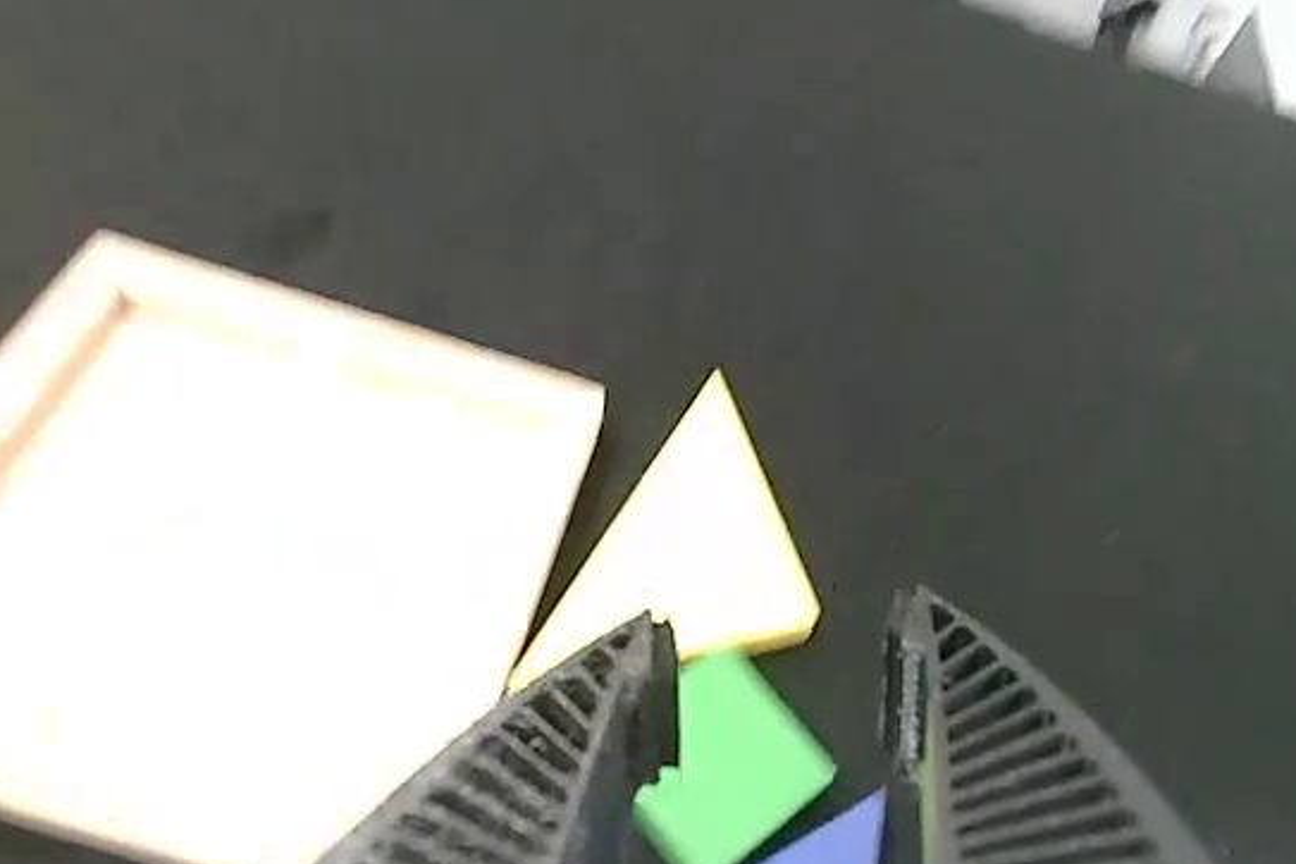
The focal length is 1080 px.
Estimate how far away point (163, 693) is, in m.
0.203
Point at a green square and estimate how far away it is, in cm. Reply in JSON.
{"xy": [736, 767], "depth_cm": 21.8}
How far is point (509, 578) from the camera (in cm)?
23.1
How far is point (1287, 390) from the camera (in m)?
0.327
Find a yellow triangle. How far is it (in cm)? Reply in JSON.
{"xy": [683, 538], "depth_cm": 24.7}
